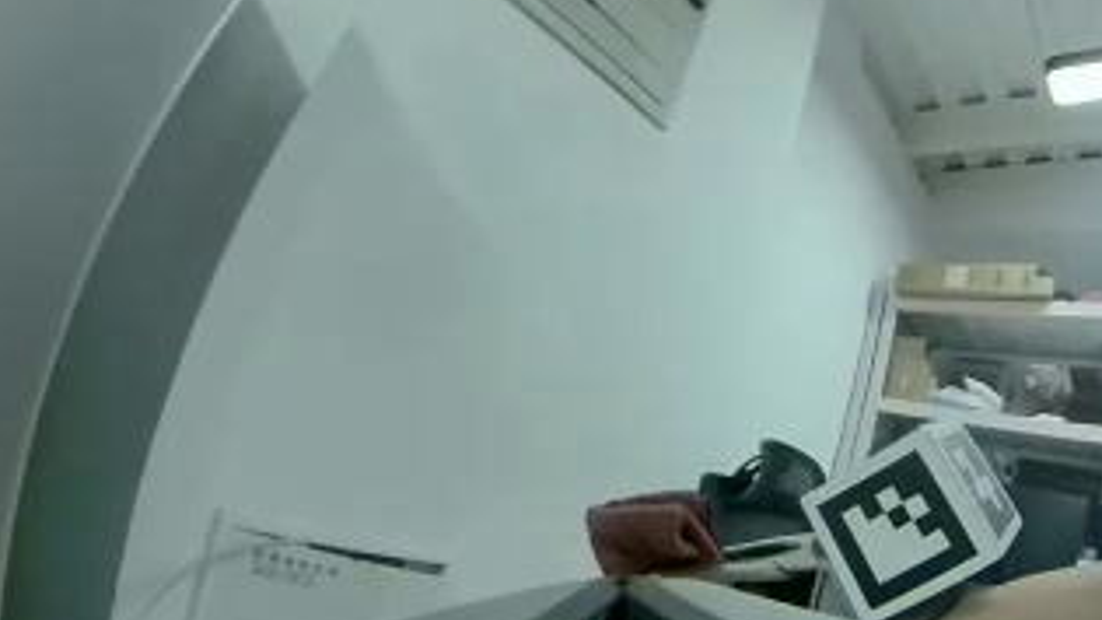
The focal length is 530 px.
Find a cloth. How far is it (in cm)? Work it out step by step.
Position in the image: (652, 537)
Endpoints: (590, 541), (716, 529)
Size in the image = sqrt((716 - 590)^2 + (541 - 529)^2) = 127 px
True size ≈ 7.6 cm
Depth = focal length * true size / size in the image = 530 * 7.6 / 127 = 31.7 cm
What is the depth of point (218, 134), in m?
0.490
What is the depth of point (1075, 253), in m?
2.128
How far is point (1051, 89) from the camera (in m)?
1.391
